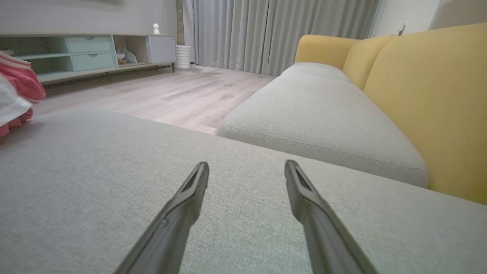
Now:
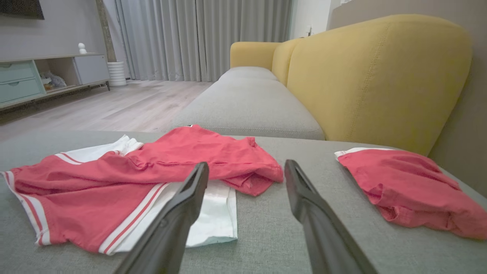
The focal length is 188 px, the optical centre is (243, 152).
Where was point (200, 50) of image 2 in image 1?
[265, 41]
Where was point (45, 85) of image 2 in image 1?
[119, 60]
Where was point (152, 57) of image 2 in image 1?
[218, 44]
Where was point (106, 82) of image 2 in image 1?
[172, 64]
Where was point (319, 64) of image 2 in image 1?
[431, 71]
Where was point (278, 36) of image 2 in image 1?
[356, 33]
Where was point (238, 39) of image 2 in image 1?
[309, 32]
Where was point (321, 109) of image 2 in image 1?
[427, 134]
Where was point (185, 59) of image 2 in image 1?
[249, 49]
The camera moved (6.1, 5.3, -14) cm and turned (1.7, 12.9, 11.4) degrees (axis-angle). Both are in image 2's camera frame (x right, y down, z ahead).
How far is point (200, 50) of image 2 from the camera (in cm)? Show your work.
In image 1: (265, 41)
Lens distortion: small
Without the rotation = (265, 41) rotated by (-1.7, -12.9, -11.4) degrees = (201, 49)
Shift in x = 201 − 200 = 1 px, too small to triangulate
Depth ≈ 344.5 cm
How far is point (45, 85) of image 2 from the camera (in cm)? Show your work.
In image 1: (119, 60)
Lens distortion: too large to triangulate
Depth ≈ 196.2 cm
